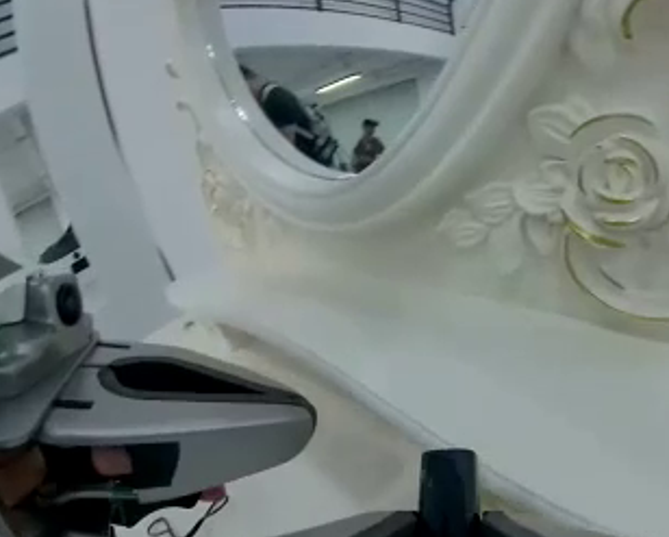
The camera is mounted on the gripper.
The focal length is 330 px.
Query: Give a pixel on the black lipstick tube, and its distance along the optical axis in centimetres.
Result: 444,531, 8.2 cm
